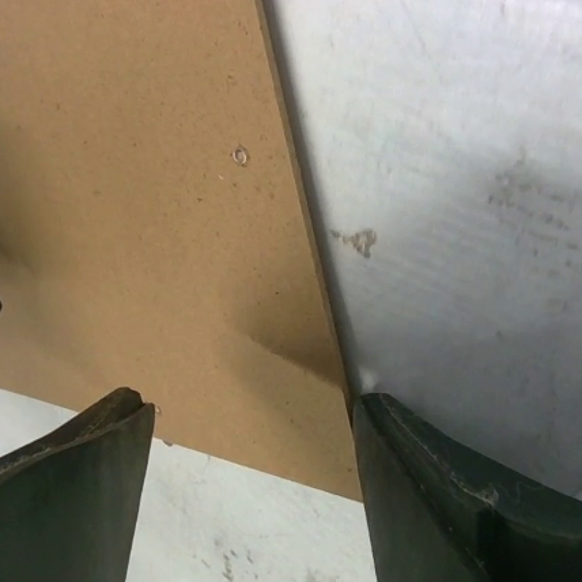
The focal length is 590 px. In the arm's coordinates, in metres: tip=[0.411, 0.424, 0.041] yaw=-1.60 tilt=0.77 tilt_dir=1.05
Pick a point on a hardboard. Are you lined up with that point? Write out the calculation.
Hardboard: pixel (44, 138)
Where the gripper would land, going straight down: (292, 366)
Gap right in the image: about -0.101 m
Gap up in the image: about 0.046 m
Image right, in the arm's axes = (cos(yaw), sin(yaw)) = (cos(-1.60), sin(-1.60)) = (-0.029, -1.000)
Image up, in the arm's axes = (-sin(yaw), cos(yaw)) = (1.000, -0.029)
Move = gap right * image right + gap up * image up = -0.101 * (-0.029, -1.000) + 0.046 * (1.000, -0.029) = (0.049, 0.100) m
Target = tip + move = (0.411, 0.424) + (0.049, 0.100) = (0.460, 0.524) m
Length of the move = sqrt(0.049^2 + 0.100^2) = 0.111 m
Lined up (within 0.02 m)? 0.111 >= 0.02, so no
